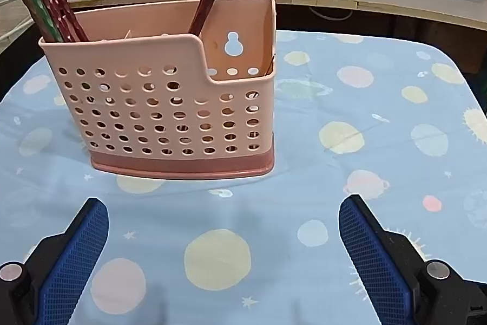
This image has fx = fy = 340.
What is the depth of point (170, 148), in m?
0.291
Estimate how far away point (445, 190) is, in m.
0.267
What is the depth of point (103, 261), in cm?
25.1
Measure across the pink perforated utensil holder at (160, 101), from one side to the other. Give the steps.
Actual span ~ 16.2 cm
Edge pixels: (156, 3), (165, 178)
Span in pixels = sqrt((165 - 156)**2 + (178 - 3)**2) = 175 px
